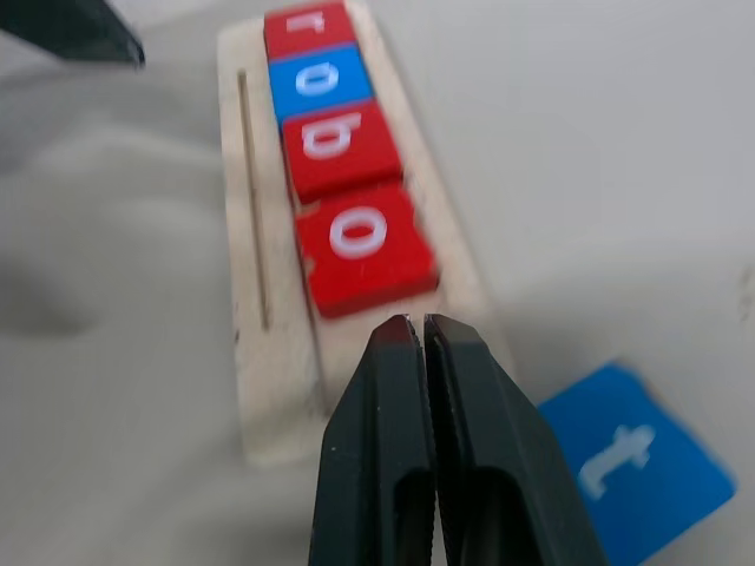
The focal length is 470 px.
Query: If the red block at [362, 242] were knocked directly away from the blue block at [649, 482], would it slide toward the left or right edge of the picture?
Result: left
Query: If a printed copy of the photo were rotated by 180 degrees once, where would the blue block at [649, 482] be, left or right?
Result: left
